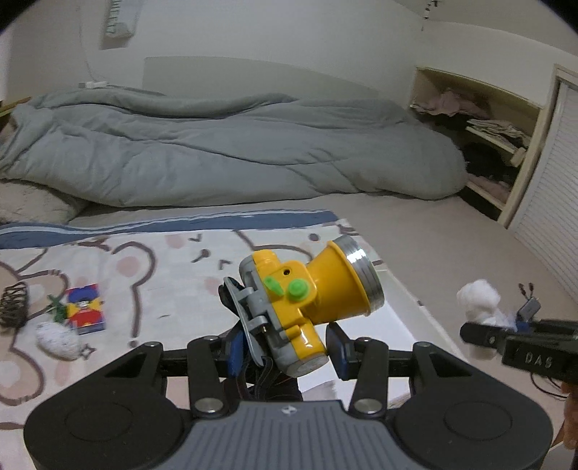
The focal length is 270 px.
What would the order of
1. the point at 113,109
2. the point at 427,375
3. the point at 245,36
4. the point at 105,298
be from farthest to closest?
the point at 245,36 > the point at 113,109 > the point at 105,298 > the point at 427,375

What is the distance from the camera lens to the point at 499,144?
848 millimetres

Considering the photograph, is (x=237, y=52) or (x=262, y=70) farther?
(x=262, y=70)

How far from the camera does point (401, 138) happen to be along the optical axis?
98.7cm

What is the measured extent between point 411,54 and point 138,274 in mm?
1676

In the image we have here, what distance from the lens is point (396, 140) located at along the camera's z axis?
968mm

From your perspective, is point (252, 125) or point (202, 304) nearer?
point (202, 304)

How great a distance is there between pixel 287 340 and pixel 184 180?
24.10 inches

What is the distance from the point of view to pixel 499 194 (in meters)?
0.964

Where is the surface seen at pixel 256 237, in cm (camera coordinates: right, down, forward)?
(-6.6, -5.4, 55.4)

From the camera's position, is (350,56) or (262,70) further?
(350,56)

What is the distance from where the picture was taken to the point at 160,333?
0.349 m

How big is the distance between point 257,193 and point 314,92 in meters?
0.749

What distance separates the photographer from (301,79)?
1.021 metres

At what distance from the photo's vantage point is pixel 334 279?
0.126 m

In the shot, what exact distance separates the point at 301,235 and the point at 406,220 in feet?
1.350

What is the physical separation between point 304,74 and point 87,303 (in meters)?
1.212

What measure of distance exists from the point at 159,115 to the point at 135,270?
2.002 ft

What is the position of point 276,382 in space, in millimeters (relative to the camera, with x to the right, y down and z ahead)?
(-6, 59, 126)

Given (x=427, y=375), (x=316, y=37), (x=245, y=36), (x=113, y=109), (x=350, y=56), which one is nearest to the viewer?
(x=427, y=375)

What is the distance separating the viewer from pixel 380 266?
53.2 centimetres

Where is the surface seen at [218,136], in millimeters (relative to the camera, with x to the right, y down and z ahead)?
(-198, -361, 688)

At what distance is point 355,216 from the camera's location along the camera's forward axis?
2.475 ft
